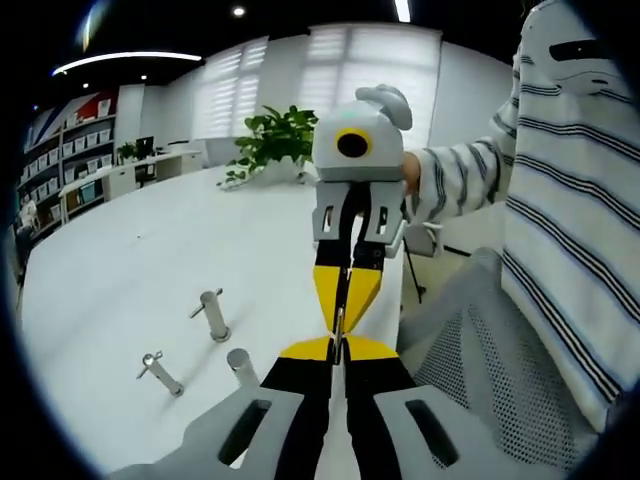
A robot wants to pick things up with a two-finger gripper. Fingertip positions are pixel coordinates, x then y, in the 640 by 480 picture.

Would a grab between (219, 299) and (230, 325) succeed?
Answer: Yes

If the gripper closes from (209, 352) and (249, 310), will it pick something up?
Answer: No

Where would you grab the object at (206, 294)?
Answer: [[192, 338], [229, 299]]

